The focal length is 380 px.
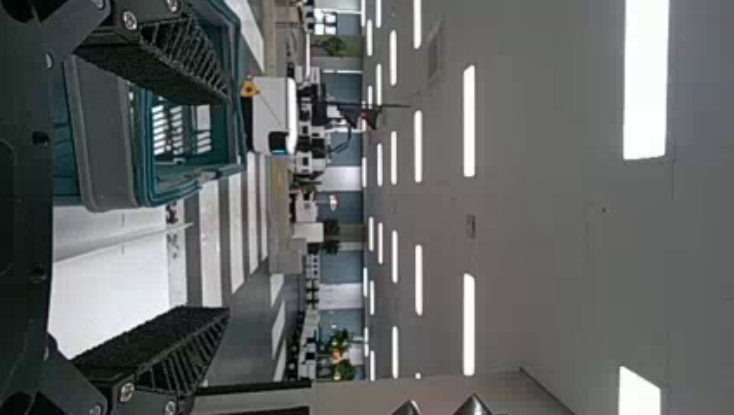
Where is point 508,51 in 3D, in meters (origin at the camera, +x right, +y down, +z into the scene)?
(1.300, -1.432, 3.447)

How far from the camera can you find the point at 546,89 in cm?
285.2

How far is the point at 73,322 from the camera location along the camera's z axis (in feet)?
1.341

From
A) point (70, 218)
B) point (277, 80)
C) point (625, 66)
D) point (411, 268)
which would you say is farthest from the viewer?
point (411, 268)

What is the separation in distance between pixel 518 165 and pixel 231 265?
301.1 cm

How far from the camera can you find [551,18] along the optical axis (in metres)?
2.783

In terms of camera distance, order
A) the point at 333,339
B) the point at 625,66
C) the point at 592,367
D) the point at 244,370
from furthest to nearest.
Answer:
the point at 333,339, the point at 244,370, the point at 592,367, the point at 625,66

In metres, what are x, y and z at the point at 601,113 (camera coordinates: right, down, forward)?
(1.423, -0.564, 2.263)

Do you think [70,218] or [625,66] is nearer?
[70,218]

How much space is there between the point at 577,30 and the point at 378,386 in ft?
9.813

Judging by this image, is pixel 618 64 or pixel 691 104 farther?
pixel 618 64

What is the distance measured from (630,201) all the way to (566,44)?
123.7cm

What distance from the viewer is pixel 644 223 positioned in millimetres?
1960

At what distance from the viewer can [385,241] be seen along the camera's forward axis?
9.946 meters

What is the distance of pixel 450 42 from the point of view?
4995 mm

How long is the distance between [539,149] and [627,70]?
38.02 inches

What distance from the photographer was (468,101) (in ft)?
14.322

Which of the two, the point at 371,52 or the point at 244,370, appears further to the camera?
the point at 371,52

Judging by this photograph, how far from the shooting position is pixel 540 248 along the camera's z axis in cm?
294.6

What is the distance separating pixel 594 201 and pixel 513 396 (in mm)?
1579

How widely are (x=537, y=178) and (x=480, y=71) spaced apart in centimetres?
164.0

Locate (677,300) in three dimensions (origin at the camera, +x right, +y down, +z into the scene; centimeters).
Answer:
(148.8, 45.3, 178.2)

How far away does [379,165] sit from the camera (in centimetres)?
1061.9
